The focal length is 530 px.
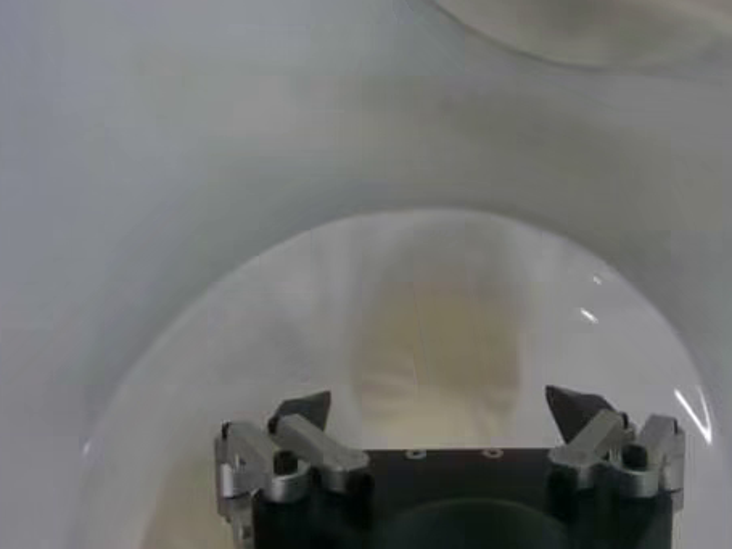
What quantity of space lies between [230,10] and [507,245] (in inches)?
6.56

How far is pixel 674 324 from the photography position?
275 mm

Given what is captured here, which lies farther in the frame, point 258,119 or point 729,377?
point 729,377

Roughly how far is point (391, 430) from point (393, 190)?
4.53 inches

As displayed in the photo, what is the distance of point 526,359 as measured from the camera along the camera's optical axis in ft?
0.843

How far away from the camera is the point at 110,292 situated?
0.800 ft

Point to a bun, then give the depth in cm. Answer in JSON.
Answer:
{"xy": [438, 343], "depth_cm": 25.2}

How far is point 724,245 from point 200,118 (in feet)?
0.928

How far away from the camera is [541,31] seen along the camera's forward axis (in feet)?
0.858

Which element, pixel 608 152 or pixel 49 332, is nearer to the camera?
pixel 49 332

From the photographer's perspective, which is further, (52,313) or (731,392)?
(731,392)

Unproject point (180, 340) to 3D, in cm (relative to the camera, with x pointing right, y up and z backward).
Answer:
(-7.6, -2.7, -22.8)

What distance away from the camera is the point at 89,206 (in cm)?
24.3

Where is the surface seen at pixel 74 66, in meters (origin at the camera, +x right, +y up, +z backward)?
(-0.125, 0.090, -0.242)

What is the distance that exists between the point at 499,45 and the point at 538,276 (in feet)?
0.389

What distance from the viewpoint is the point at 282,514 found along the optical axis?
142 millimetres

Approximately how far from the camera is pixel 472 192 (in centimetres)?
26.2

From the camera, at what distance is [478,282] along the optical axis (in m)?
0.248
